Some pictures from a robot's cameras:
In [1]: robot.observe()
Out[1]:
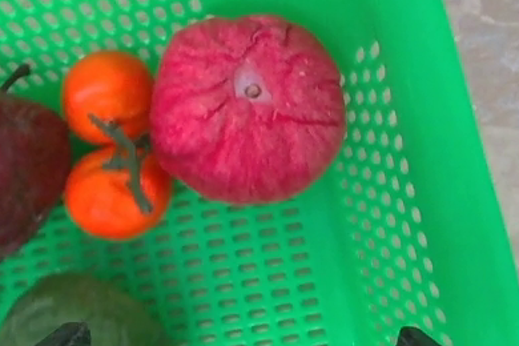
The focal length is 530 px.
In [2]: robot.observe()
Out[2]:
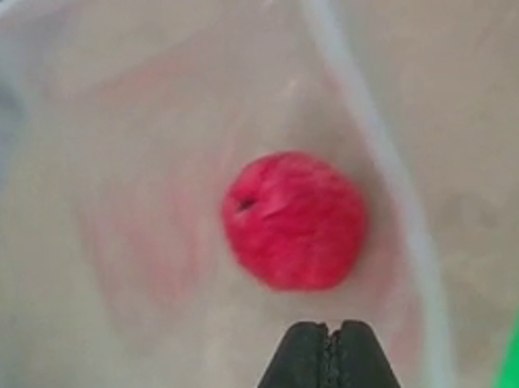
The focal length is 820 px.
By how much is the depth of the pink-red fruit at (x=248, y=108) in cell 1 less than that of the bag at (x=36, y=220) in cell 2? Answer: 44.1 centimetres
